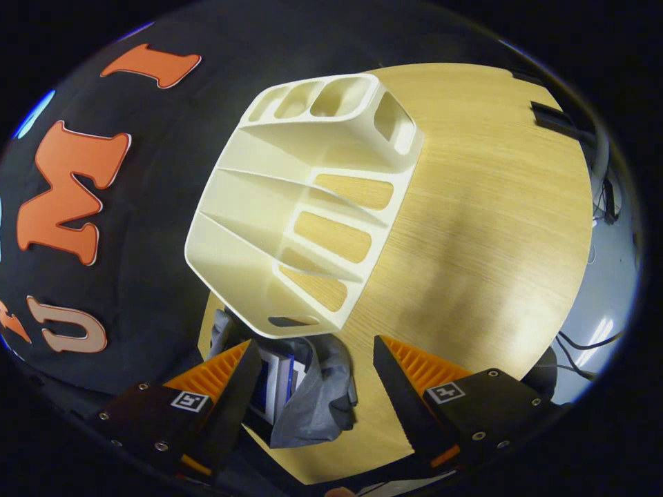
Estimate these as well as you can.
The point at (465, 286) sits 19.8 centimetres from the camera.
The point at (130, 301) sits 44.3 centimetres from the camera.
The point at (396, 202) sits 27.0 centimetres from the camera.
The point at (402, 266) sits 25.0 centimetres from the camera.
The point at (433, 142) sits 25.0 centimetres from the camera.
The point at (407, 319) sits 23.0 centimetres from the camera.
